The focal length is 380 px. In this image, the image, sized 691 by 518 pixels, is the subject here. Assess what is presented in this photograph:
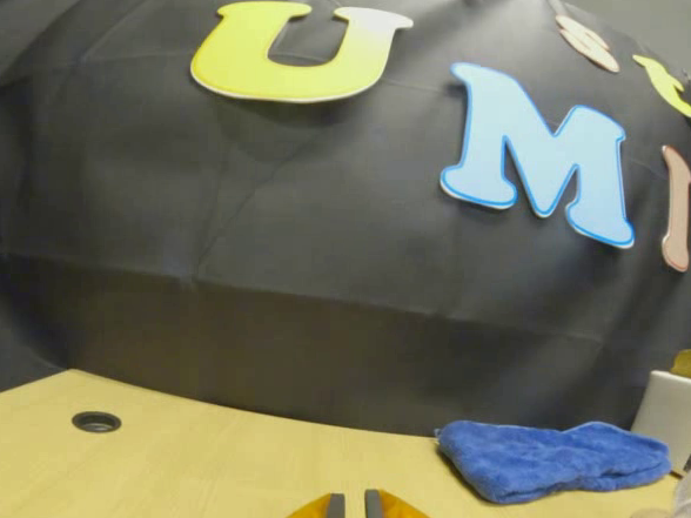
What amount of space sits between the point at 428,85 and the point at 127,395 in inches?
27.86

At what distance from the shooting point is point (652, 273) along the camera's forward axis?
0.55m

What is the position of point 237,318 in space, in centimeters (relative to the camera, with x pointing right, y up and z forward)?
(-14.3, -8.7, 47.7)

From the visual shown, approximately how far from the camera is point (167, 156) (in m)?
0.49

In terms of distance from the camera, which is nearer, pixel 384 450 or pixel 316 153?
pixel 384 450

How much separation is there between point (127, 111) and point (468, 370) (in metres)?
0.69

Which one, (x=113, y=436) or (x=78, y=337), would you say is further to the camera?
(x=78, y=337)

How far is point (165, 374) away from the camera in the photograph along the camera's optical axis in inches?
18.23

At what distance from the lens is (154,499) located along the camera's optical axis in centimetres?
20.2

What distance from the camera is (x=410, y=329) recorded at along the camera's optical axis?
0.49 meters

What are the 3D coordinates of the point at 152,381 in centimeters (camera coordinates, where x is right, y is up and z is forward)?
(-28.2, -18.6, 46.2)

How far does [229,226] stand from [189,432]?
0.30m

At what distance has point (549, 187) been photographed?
550 millimetres

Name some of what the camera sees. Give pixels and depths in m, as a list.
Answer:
- blue towel [549,459]: 0.324 m

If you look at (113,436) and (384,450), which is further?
(384,450)

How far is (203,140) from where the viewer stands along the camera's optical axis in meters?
0.50

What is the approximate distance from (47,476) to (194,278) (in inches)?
13.32

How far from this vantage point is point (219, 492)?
0.784ft
